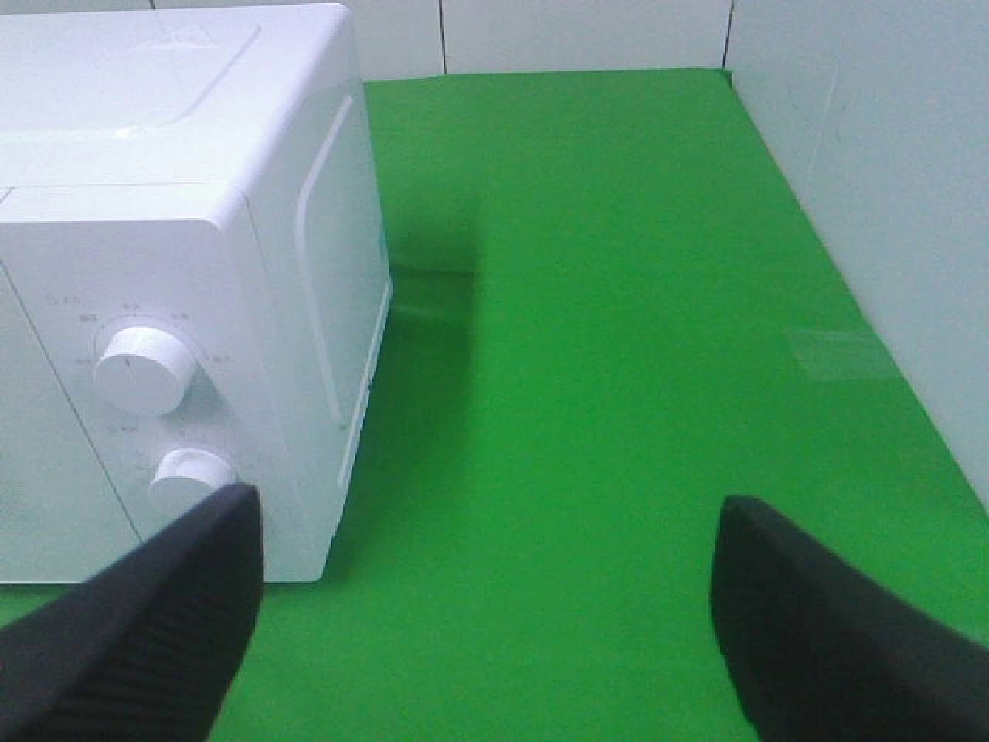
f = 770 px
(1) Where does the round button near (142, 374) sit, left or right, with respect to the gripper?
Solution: Left
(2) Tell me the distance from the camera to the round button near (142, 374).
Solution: Around 318 millimetres
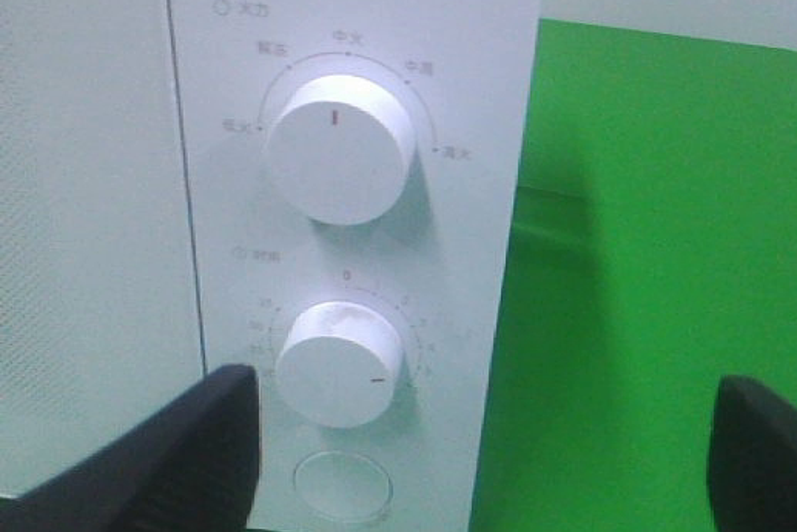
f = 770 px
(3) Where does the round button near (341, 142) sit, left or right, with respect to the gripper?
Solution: Left
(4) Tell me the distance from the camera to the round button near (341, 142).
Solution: Around 197 millimetres
